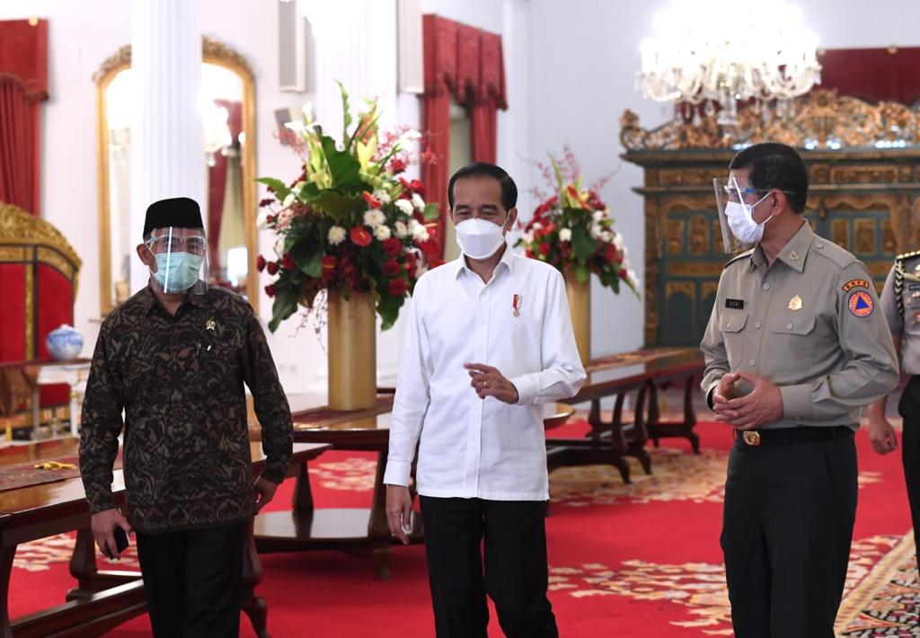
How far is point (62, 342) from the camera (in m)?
9.914
